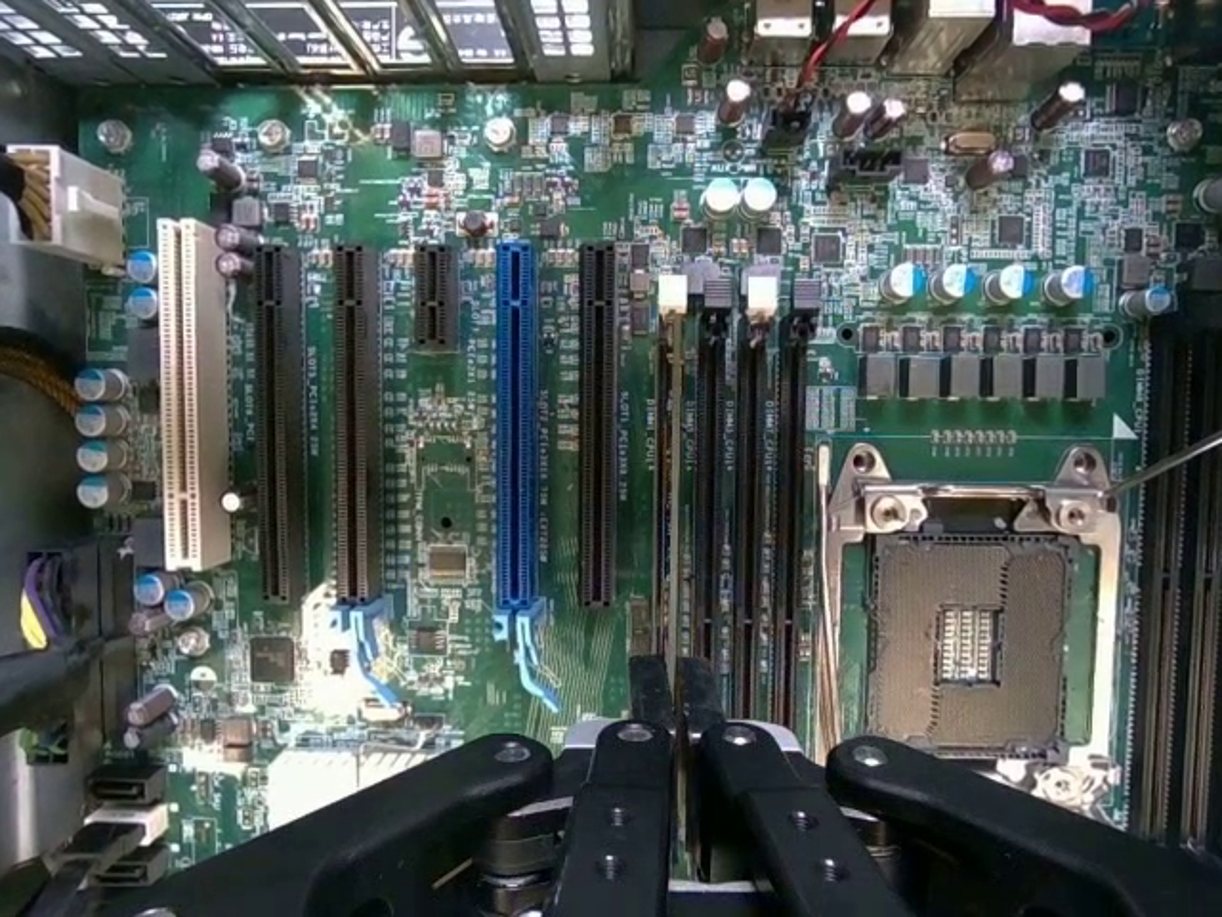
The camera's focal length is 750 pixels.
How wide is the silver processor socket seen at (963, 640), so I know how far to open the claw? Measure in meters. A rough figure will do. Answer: 0.05 m
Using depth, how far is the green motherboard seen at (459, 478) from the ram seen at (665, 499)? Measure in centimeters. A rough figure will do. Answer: 5 cm
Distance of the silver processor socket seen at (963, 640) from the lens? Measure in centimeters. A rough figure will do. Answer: 19 cm
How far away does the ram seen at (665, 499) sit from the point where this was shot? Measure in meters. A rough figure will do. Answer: 0.19 m
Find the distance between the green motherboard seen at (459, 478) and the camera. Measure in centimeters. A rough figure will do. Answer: 19 cm
